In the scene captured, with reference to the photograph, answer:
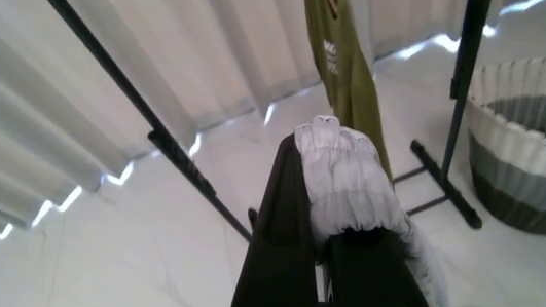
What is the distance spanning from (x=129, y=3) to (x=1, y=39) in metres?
0.448

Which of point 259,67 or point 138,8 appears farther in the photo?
point 259,67

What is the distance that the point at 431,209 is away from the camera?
1175mm

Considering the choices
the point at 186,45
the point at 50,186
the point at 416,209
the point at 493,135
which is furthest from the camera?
the point at 50,186

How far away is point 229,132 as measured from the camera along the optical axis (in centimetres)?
169.2

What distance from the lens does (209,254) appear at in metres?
1.321

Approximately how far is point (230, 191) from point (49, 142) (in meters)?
0.827

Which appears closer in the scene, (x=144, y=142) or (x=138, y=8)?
(x=138, y=8)

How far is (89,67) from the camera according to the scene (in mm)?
1326

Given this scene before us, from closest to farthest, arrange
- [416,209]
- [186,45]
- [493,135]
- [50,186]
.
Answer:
[493,135], [416,209], [186,45], [50,186]

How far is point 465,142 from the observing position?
50.58 inches

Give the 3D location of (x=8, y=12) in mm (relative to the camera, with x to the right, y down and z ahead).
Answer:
(-869, -464, 1101)

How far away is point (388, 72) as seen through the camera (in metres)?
1.636

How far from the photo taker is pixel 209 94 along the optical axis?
160.3cm

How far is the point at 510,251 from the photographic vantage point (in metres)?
1.028

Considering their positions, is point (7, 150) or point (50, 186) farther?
point (50, 186)

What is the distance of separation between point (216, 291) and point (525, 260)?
1.017 meters

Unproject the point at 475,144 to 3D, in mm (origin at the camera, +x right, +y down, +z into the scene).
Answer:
(591, -27, 963)

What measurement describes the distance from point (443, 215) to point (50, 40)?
152.8 centimetres

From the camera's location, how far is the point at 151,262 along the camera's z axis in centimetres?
137.3

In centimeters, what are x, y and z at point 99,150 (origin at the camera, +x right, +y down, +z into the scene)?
(-82.3, -1.5, 159.5)

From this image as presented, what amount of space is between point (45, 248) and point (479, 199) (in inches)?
73.05

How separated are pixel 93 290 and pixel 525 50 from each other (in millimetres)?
2153
